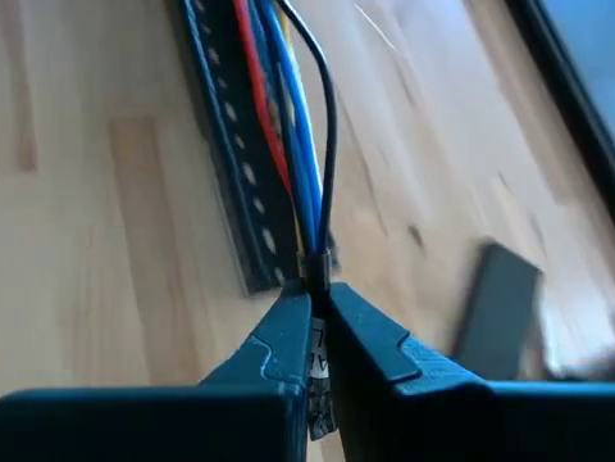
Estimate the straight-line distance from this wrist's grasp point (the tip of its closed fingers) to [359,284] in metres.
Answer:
0.184

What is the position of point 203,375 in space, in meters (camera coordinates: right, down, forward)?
(-0.061, 0.084, 0.239)

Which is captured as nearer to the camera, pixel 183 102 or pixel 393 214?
pixel 183 102

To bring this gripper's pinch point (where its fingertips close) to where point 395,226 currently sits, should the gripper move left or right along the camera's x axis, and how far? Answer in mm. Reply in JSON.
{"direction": "right", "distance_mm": 61}

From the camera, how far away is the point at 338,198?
0.305 metres

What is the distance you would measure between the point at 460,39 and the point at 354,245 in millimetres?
249

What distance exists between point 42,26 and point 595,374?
478 millimetres

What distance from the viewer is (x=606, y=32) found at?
7.261 ft

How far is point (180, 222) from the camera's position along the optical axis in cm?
26.1

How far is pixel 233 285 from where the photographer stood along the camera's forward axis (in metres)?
0.260

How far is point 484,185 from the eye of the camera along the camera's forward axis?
0.355 m

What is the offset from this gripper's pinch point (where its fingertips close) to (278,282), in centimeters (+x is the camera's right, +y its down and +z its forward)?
(-2.2, 1.5, 15.7)

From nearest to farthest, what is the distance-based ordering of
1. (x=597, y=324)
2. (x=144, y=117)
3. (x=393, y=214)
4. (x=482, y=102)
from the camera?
(x=144, y=117) → (x=393, y=214) → (x=597, y=324) → (x=482, y=102)

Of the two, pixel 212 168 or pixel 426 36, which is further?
pixel 426 36

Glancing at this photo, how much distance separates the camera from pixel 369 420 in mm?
67

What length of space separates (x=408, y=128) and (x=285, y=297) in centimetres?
28.6

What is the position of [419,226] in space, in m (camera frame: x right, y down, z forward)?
(0.084, -0.003, 0.321)

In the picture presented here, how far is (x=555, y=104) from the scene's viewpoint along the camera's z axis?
418mm

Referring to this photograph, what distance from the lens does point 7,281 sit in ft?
0.719

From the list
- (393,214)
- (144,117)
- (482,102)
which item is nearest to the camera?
(144,117)

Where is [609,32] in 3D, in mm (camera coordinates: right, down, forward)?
(1547, -1018, 2221)

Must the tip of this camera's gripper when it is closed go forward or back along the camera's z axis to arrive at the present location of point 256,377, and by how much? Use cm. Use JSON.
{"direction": "back", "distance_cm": 5.1}

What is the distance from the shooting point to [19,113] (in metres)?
0.249

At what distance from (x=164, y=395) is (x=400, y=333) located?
5.2cm

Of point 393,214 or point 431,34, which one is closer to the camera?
point 393,214

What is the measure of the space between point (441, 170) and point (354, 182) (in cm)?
8.2
